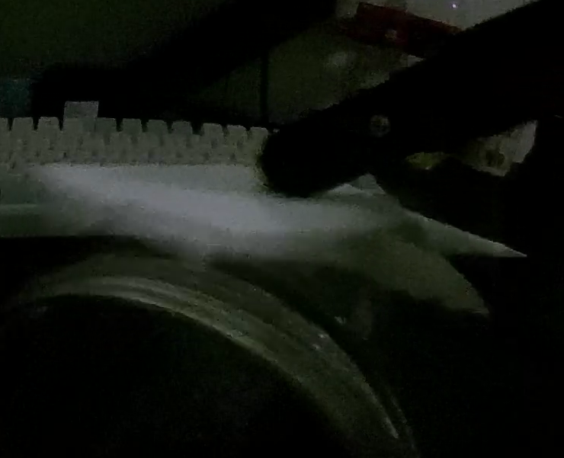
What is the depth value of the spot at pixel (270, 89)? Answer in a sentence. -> Looking through the camera, the spot at pixel (270, 89) is about 55.1 centimeters away.
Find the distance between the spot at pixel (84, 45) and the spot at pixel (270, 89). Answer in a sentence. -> Measured in 3D, the distance from the spot at pixel (84, 45) to the spot at pixel (270, 89) is 18.4 centimeters.
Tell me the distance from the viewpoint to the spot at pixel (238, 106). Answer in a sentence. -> Seen from the camera, the spot at pixel (238, 106) lies at a depth of 54.3 centimeters.
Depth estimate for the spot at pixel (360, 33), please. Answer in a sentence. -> Looking through the camera, the spot at pixel (360, 33) is about 55.8 centimeters away.
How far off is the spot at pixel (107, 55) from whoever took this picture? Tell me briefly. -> The spot at pixel (107, 55) sits 48.5 centimeters from the camera.
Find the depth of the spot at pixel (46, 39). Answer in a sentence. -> From the viewpoint of this photo, the spot at pixel (46, 39) is 45.7 centimeters away.
